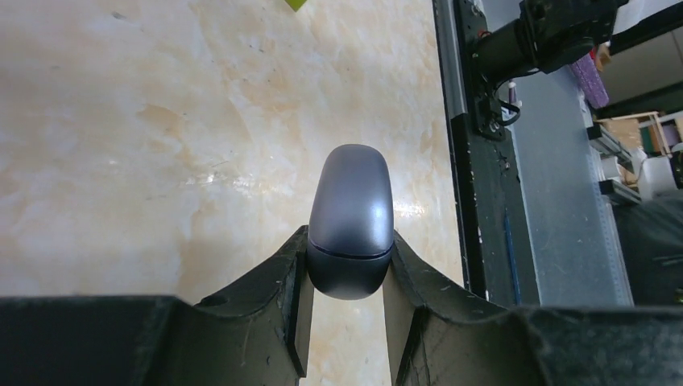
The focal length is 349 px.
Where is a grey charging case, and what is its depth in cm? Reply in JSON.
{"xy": [352, 197], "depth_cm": 11.4}
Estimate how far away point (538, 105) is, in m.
0.583
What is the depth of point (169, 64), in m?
0.192
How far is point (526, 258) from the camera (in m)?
0.427
